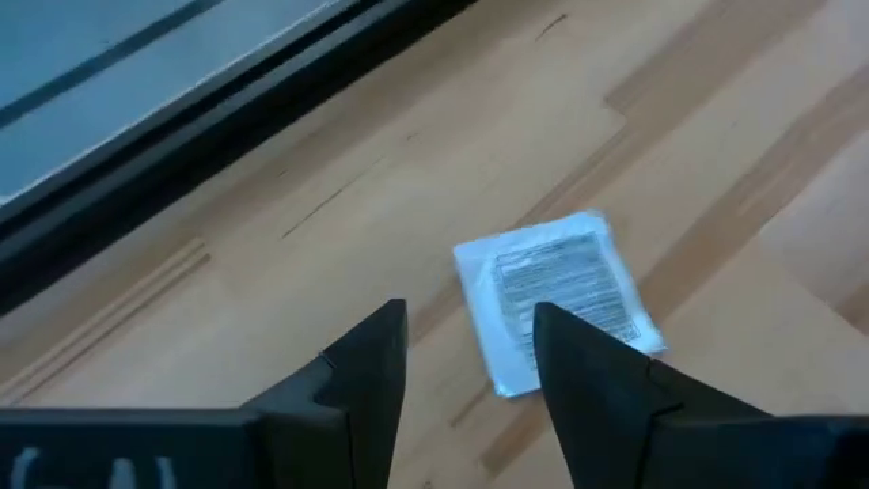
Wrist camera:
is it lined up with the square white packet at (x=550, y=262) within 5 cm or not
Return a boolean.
true
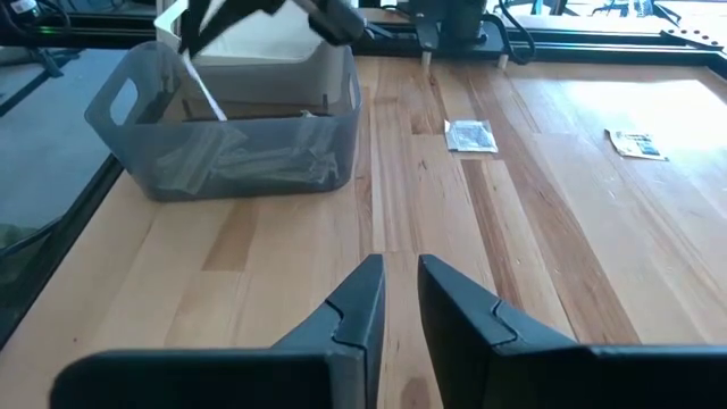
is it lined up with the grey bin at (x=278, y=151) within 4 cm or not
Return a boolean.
false
